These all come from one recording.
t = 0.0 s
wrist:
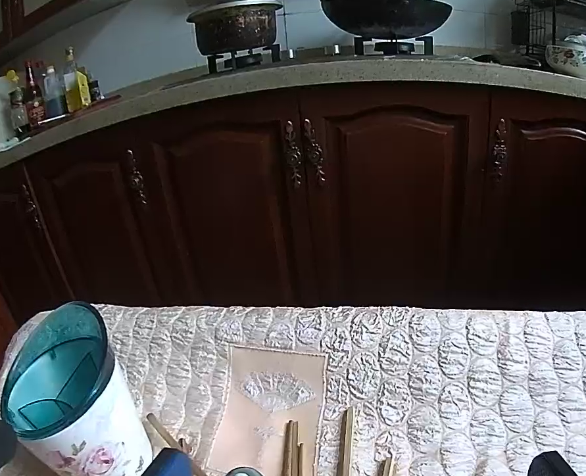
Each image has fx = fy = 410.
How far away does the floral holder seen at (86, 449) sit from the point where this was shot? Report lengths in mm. About 248 millimetres.
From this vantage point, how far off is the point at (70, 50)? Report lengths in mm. About 1157 millimetres.
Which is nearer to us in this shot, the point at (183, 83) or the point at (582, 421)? The point at (582, 421).
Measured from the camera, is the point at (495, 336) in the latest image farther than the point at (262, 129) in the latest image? No.
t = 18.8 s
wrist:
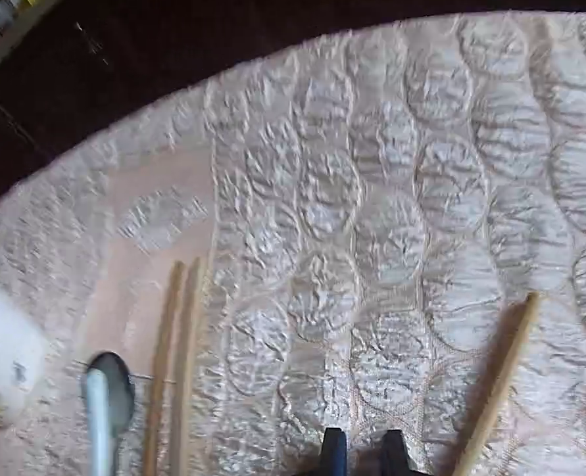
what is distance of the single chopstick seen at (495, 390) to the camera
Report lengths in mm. About 109 millimetres.
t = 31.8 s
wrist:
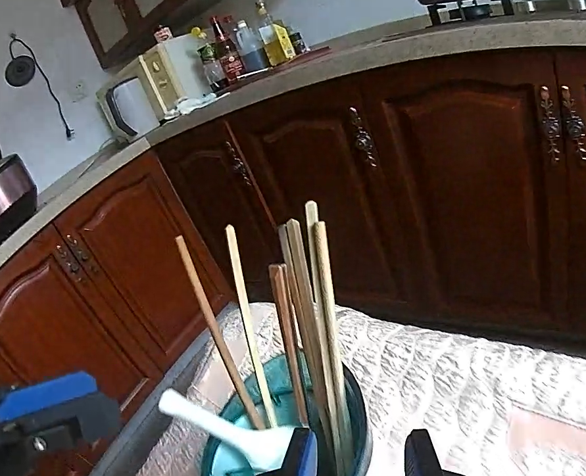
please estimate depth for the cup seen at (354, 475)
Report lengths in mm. About 181 millimetres.
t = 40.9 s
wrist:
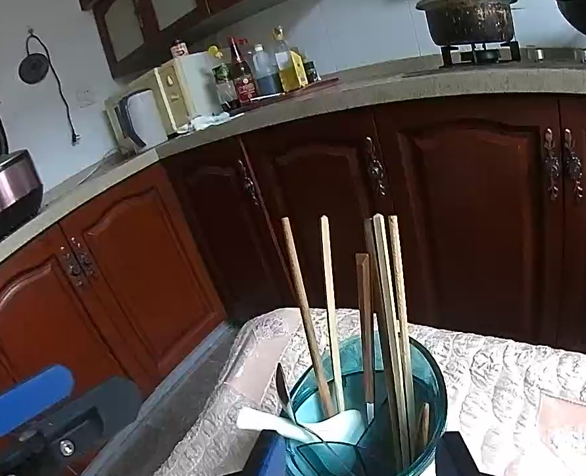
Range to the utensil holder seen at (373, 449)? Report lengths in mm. About 266 millimetres.
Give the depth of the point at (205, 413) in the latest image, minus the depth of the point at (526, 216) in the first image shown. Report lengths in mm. -390 millimetres.
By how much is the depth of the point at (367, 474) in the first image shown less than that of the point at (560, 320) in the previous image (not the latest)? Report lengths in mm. 517 millimetres.
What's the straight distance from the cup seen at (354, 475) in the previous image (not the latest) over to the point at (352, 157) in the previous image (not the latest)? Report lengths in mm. About 799 millimetres.
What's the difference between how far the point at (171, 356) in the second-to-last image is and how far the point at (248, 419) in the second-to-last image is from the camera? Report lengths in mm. About 1102 millimetres.
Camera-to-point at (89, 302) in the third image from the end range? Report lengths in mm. About 239 millimetres.
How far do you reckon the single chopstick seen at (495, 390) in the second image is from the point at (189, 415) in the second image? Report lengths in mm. About 121 millimetres.
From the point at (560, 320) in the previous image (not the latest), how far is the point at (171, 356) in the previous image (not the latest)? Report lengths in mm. About 1234 millimetres.
